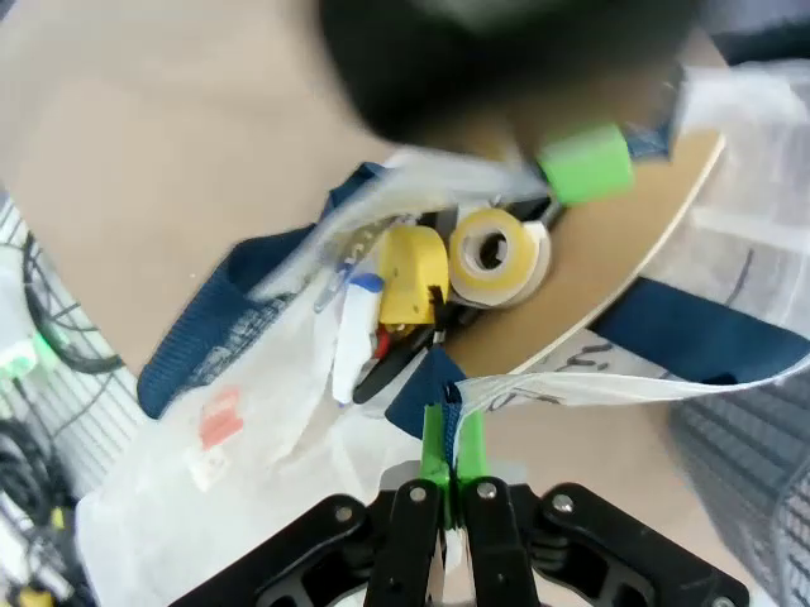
the tape roll at pixel 499,253 width, estimated	6 centimeters
